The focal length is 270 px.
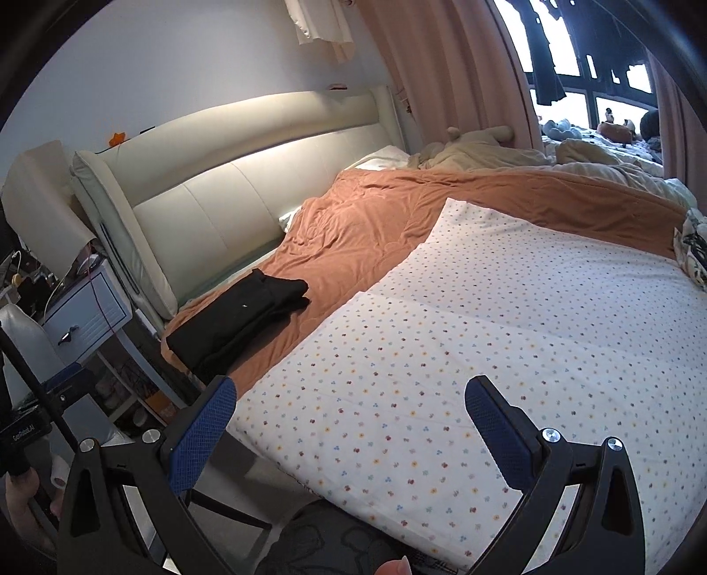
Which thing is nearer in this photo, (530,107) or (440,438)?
(440,438)

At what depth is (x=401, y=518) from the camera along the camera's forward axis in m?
0.24

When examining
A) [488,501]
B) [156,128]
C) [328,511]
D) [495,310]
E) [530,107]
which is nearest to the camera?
[488,501]

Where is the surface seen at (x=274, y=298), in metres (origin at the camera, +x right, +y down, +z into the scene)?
(-0.176, -0.013, 0.615)

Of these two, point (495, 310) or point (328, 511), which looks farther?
point (495, 310)

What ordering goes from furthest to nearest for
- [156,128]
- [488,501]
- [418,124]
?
[418,124]
[156,128]
[488,501]

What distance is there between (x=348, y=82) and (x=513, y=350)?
5.725 feet

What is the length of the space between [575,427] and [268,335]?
594mm

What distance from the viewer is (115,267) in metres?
0.67

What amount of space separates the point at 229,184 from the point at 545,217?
1.09m

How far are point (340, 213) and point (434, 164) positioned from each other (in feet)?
1.77

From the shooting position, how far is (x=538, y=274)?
1.755 feet

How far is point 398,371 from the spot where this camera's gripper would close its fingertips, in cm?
31.6

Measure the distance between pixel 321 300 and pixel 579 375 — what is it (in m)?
0.57

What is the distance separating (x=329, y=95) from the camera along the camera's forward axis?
119.1 centimetres

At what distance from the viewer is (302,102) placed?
1.07 meters

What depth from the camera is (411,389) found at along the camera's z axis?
391 mm

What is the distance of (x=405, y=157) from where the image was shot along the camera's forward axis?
140.7cm

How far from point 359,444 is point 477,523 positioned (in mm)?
187

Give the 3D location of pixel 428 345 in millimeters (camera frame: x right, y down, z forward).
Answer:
(128, 69, 458)

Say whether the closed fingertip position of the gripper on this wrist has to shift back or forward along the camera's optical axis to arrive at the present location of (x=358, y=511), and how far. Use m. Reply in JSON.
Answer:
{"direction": "forward", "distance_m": 0.130}

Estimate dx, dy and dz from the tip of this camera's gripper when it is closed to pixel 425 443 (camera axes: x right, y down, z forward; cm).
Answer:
(9.2, 13.9, 18.5)

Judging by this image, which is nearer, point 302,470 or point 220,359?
point 302,470

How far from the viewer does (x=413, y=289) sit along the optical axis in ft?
2.00

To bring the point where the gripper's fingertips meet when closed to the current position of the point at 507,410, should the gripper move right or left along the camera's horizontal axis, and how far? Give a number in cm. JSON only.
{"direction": "right", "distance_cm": 5.3}

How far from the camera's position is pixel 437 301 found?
55.6 cm

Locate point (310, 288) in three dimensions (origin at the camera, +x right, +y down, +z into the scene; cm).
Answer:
(-10.9, -4.2, 73.1)
